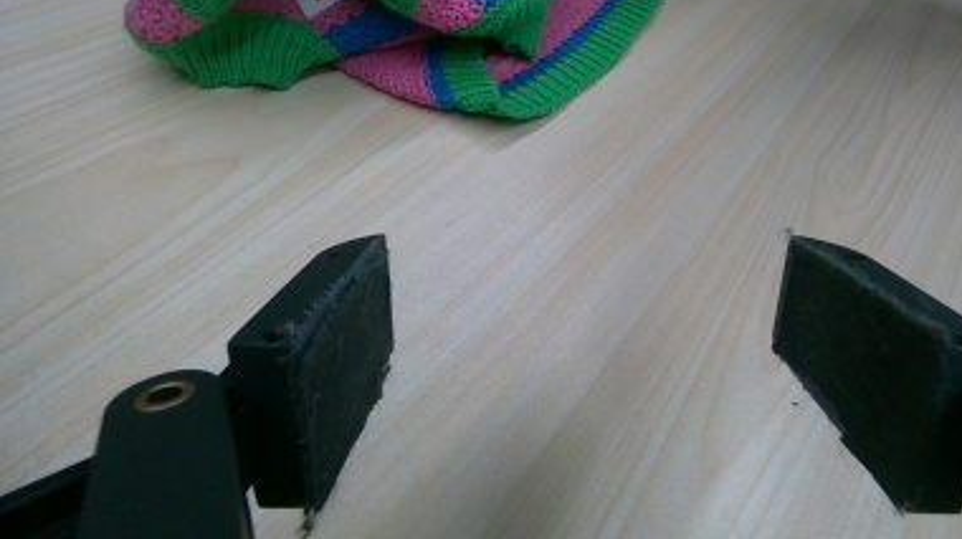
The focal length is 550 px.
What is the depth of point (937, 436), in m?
0.065
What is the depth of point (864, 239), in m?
0.203
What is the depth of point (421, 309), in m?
0.156
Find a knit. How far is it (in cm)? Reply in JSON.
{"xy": [479, 21], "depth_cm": 19.0}
